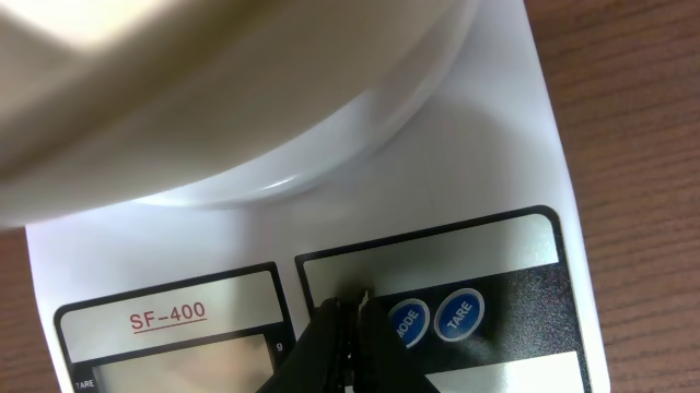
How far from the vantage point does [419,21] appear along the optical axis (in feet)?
0.288

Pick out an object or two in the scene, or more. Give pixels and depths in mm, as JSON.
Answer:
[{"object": "scale", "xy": [525, 164], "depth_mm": 89}, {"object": "MODE button", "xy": [407, 321], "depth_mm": 94}]

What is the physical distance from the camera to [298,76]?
3.51 inches

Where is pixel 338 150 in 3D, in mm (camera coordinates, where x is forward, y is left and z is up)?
(91, 4, 12)

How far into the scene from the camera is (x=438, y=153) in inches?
3.55

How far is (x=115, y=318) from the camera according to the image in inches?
3.94

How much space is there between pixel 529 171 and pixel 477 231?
20mm

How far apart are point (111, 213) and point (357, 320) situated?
2.93 inches

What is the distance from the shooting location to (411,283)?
0.093 meters

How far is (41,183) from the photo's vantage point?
0.095m

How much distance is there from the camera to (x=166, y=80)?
90 millimetres

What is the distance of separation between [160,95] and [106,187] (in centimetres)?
3.0

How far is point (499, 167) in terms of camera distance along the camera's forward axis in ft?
0.293

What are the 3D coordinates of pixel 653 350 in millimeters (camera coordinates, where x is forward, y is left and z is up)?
(103, -88, -45)

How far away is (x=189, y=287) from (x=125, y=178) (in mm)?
34
